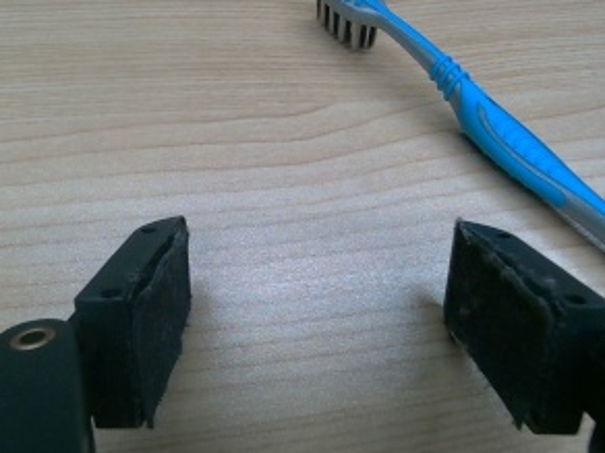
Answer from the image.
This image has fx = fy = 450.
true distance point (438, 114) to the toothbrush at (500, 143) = 24 mm
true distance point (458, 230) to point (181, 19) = 126 mm
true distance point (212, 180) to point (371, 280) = 51 mm
